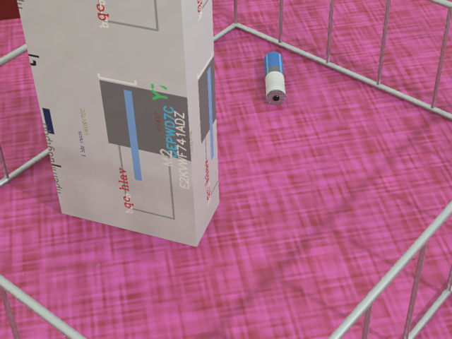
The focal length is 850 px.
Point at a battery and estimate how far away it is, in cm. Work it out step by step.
Location: (274, 78)
Endpoints: (265, 79), (283, 77)
Span in the image = sqrt((283 - 265)^2 + (79 - 77)^2) = 18 px
Actual span: about 1.3 cm
Depth = focal length * actual span / span in the image = 850 * 1.3 / 18 = 61.4 cm
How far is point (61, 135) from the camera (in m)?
0.502
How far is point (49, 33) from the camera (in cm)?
45.3
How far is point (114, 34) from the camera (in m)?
0.438
